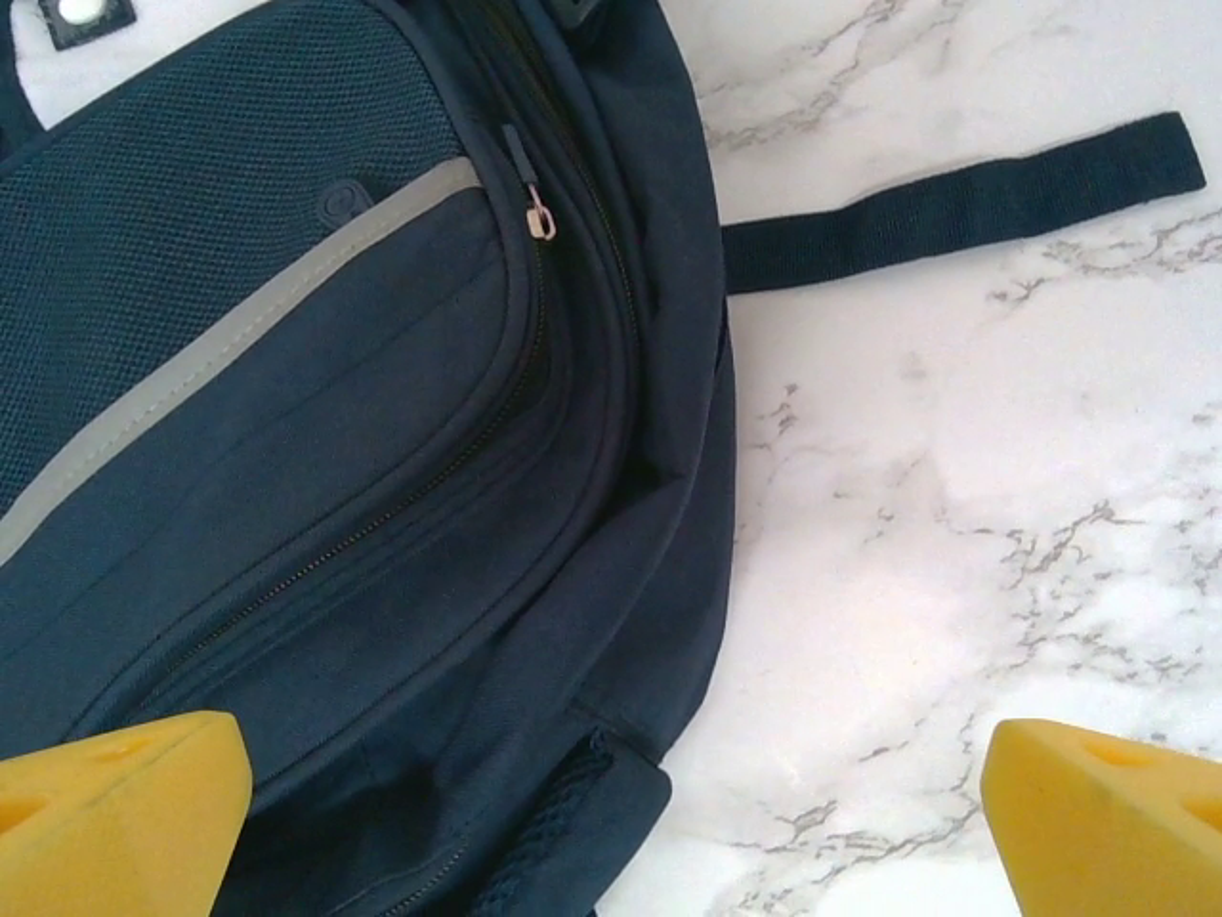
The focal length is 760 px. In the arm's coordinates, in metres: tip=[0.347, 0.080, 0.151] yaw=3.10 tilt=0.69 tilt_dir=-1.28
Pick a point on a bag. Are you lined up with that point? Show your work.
Bag: at (367, 363)
Going straight down, the gripper lands at: (737, 668)
Offset right in the image ≈ -0.067 m
Offset up in the image ≈ 0.069 m
Image right, in the arm's axes = (cos(yaw), sin(yaw)) = (cos(3.10), sin(3.10)) = (-0.999, 0.042)
Image up, in the arm's axes = (-sin(yaw), cos(yaw)) = (-0.042, -0.999)
Move = offset right * image right + offset up * image up = -0.067 * (-0.999, 0.042) + 0.069 * (-0.042, -0.999) = (0.064, -0.072) m
New position = tip + move = (0.347, 0.080) + (0.064, -0.072) = (0.411, 0.008) m
Distance to move = sqrt(0.064^2 + (-0.072)^2) = 0.096 m
Lined up (within 0.02 m)? 0.096 >= 0.02, so no
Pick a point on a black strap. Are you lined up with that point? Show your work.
Black strap: at (1007, 199)
Going straight down, the gripper lands at: (737, 668)
Offset right in the image ≈ 0.085 m
Offset up in the image ≈ 0.138 m
Image right, in the arm's axes = (cos(yaw), sin(yaw)) = (cos(3.10), sin(3.10)) = (-0.999, 0.042)
Image up, in the arm's axes = (-sin(yaw), cos(yaw)) = (-0.042, -0.999)
Move = offset right * image right + offset up * image up = 0.085 * (-0.999, 0.042) + 0.138 * (-0.042, -0.999) = (-0.091, -0.134) m
New position = tip + move = (0.347, 0.080) + (-0.091, -0.134) = (0.256, -0.054) m
Distance to move = sqrt((-0.091)^2 + (-0.134)^2) = 0.162 m
Lined up (within 0.02 m)? 0.162 >= 0.02, so no
